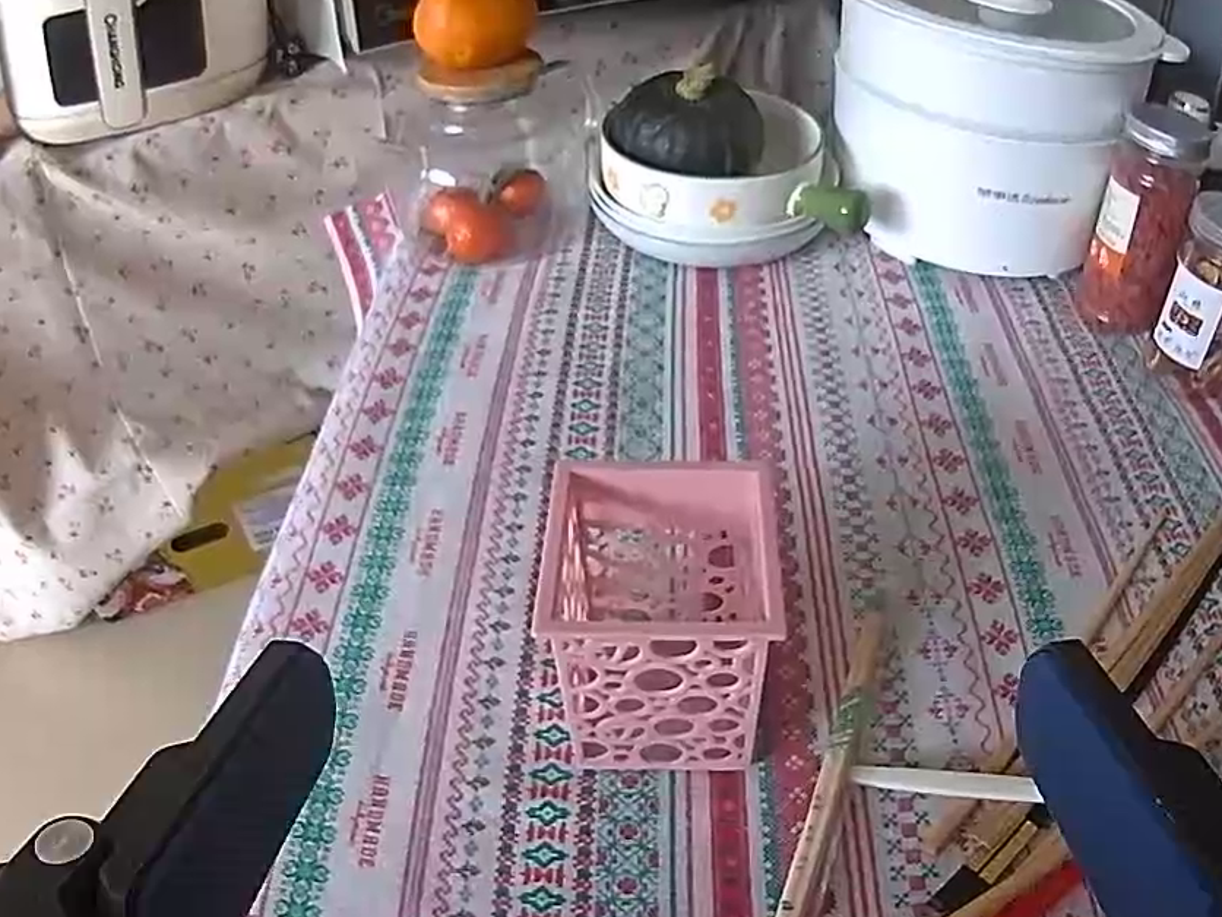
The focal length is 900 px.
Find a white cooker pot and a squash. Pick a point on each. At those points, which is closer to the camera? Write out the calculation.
White cooker pot: at (980, 98), depth ≈ 50.8 cm
Squash: at (678, 125), depth ≈ 56.3 cm
Compare the depths: 50.8 < 56.3
Closer to the camera: white cooker pot
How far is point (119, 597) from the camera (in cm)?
71.6
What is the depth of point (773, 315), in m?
0.569
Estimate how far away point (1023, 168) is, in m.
0.532
